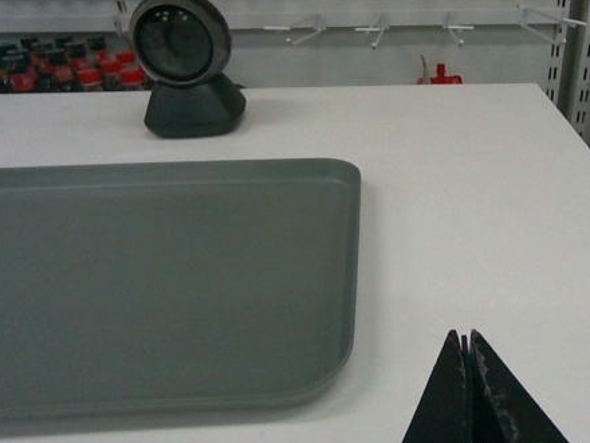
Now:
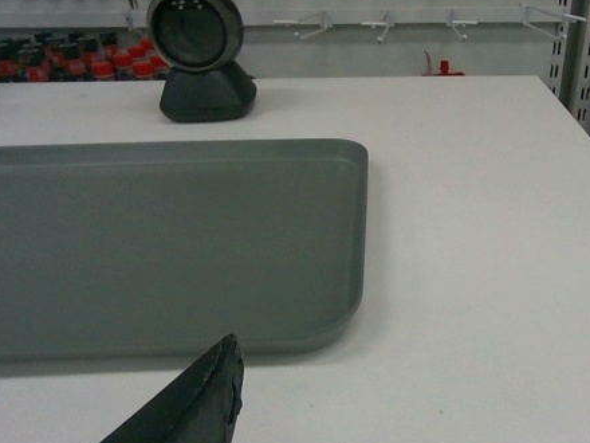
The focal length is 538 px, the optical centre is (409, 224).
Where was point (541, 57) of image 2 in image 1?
[539, 59]
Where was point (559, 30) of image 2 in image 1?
[558, 32]
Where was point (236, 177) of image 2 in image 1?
[223, 201]
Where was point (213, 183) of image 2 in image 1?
[199, 207]
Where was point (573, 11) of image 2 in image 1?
[572, 13]
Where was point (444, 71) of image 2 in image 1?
[440, 75]
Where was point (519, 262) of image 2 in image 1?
[521, 296]
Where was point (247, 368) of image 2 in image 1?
[230, 427]
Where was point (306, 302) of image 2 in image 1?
[294, 347]
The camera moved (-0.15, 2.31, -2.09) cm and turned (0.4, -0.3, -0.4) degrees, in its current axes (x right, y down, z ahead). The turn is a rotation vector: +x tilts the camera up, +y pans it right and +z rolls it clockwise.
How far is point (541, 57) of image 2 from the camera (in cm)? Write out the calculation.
Match in image 1: (539, 59)
Lens distortion: small
Without the rotation = (539, 59) rotated by (-0.4, 0.3, 0.4) degrees = (543, 64)
Disparity in y = 64 - 57 = 7 px, too small to triangulate
Depth ≈ 121.0 cm
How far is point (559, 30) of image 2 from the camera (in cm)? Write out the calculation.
Match in image 1: (558, 32)
Lens distortion: small
Without the rotation = (558, 32) rotated by (-0.4, 0.3, 0.4) degrees = (562, 37)
Disparity in y = 37 - 30 = 7 px, too small to triangulate
Depth ≈ 118.3 cm
